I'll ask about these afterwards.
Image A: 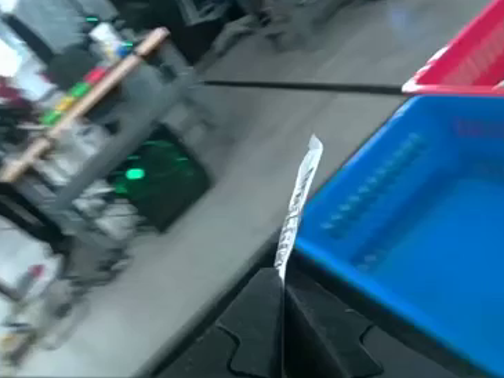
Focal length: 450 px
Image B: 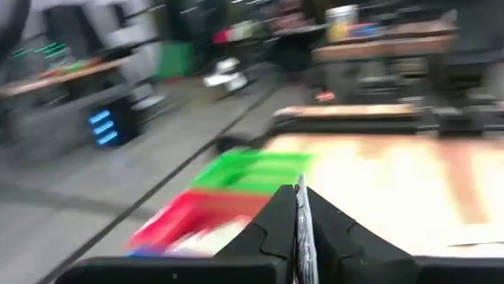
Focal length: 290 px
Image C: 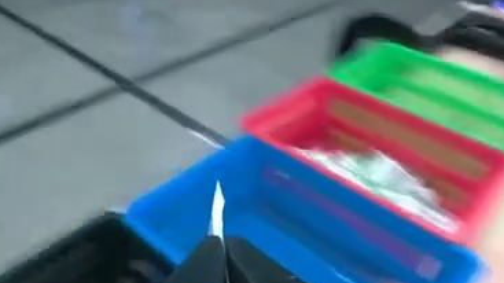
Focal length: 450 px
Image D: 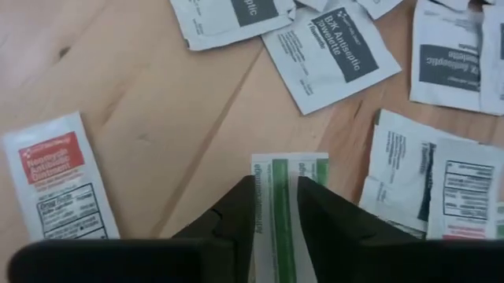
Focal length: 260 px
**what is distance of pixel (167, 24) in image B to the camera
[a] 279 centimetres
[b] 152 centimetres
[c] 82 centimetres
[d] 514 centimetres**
[d]

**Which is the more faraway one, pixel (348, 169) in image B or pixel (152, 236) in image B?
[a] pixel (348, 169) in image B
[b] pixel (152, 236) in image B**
[a]

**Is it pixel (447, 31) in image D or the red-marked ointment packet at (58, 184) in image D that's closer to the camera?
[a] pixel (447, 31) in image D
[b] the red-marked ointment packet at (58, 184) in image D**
[b]

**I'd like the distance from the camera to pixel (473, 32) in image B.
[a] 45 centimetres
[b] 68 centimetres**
[a]

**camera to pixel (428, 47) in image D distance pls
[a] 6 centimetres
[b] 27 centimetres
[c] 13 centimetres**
[c]

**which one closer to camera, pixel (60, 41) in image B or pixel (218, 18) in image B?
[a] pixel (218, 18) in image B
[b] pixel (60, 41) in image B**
[b]

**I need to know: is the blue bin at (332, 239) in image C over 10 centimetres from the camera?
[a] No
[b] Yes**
[b]

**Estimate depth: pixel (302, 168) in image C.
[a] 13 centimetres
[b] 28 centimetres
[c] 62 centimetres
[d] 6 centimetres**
[b]

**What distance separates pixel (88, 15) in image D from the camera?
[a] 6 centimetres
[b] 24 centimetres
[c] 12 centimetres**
[c]

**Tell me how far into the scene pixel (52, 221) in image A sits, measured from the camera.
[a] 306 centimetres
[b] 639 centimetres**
[a]

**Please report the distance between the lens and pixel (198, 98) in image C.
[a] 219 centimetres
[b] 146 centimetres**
[a]

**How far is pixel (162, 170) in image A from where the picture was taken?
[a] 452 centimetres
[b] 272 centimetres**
[b]

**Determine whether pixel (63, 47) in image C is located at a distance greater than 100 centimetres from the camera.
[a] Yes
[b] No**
[a]

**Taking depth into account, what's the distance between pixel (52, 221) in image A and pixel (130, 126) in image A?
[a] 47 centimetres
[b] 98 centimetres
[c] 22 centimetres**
[b]

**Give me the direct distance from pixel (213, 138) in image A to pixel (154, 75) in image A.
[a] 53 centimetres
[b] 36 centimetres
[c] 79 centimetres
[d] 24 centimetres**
[c]

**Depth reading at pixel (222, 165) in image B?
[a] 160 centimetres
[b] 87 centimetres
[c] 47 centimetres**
[c]

